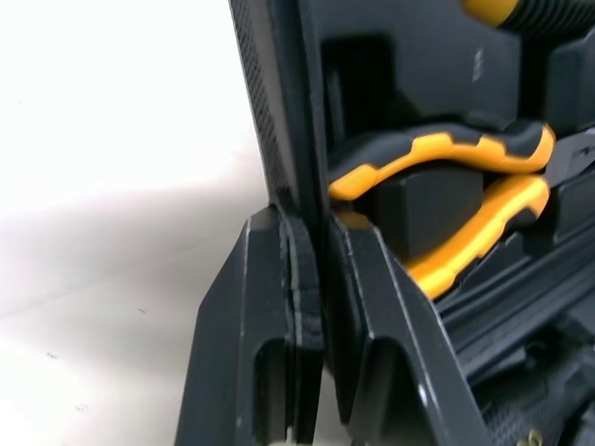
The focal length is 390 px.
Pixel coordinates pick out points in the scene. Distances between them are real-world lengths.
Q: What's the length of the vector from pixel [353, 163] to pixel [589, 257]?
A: 12.8 centimeters
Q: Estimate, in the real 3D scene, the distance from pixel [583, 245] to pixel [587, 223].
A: 1.0 centimeters
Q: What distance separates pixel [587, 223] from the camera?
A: 15.9 centimeters
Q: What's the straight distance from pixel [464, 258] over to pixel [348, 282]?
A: 6.4 centimeters
